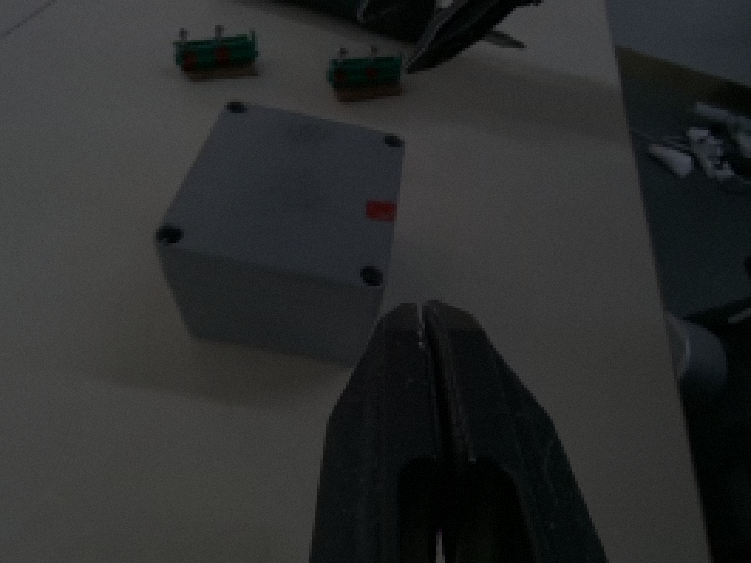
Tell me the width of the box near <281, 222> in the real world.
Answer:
7 cm
